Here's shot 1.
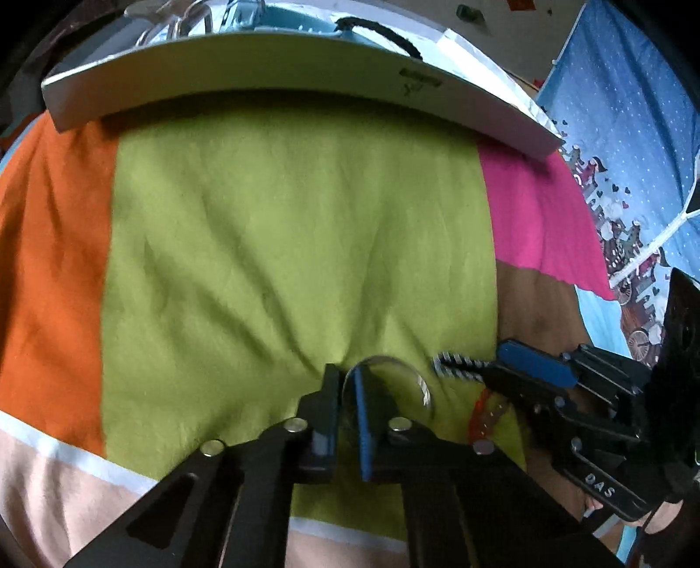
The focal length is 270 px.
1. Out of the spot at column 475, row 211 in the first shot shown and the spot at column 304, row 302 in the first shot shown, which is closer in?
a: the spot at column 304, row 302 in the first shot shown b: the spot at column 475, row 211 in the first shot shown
a: the spot at column 304, row 302 in the first shot shown
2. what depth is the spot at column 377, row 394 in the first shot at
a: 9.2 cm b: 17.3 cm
a: 9.2 cm
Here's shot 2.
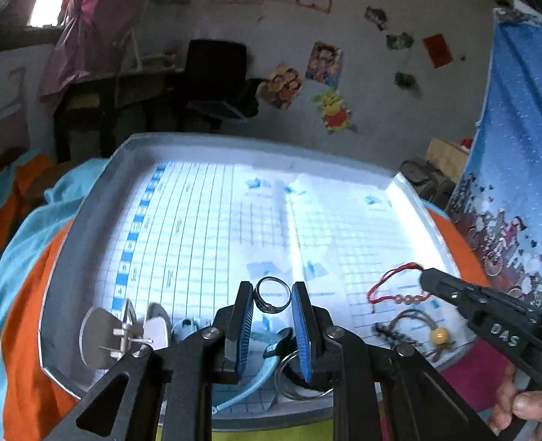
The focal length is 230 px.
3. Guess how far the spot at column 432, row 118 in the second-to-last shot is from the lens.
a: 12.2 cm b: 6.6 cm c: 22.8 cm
a: 12.2 cm
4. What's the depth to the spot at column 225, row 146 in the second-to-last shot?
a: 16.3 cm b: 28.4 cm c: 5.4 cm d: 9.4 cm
d: 9.4 cm
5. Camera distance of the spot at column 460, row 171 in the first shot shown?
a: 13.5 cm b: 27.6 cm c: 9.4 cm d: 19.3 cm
a: 13.5 cm
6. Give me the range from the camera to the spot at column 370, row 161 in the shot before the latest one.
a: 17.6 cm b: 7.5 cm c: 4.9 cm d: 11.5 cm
d: 11.5 cm
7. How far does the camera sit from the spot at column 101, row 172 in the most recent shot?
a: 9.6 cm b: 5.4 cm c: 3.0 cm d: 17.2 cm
d: 17.2 cm
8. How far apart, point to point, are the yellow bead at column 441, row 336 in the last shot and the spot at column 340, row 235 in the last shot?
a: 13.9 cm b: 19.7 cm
a: 13.9 cm
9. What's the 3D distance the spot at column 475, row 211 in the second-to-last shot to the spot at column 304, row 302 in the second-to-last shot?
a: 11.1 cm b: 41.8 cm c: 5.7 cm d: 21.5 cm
a: 11.1 cm
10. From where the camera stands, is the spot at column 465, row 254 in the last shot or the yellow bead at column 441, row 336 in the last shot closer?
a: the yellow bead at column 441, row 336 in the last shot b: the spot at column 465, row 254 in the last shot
a: the yellow bead at column 441, row 336 in the last shot
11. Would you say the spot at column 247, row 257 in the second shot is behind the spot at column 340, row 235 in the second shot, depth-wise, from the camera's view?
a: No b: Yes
a: No
